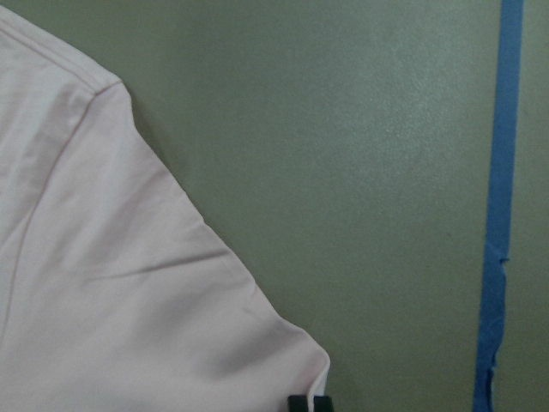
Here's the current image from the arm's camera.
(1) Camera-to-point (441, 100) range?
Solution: Point (441, 100) sits about 18.5 centimetres away.
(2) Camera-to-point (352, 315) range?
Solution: Point (352, 315) sits about 17.0 centimetres away.
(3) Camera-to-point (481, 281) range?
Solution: Point (481, 281) sits about 16.8 centimetres away.
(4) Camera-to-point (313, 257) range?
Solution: Point (313, 257) sits about 17.7 centimetres away.
